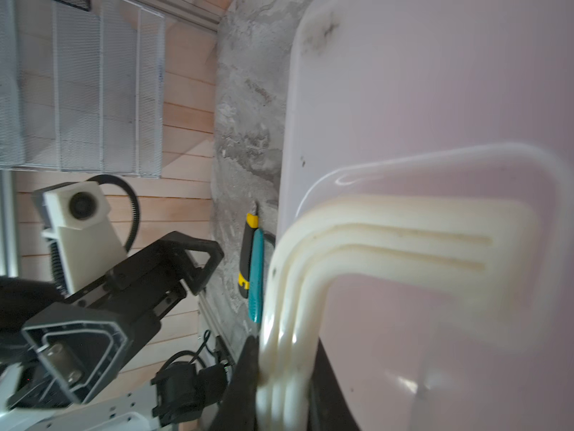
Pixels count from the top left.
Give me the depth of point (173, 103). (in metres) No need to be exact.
Point (173, 103) sits about 0.64 metres away.

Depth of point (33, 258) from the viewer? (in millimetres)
It's about 533 millimetres away.

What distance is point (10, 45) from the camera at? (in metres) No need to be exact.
Looks like 0.42 metres.

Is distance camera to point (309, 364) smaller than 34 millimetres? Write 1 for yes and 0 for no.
0

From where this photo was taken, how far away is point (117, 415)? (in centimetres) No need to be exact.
Close to 38 centimetres.

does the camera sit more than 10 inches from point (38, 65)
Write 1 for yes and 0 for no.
1

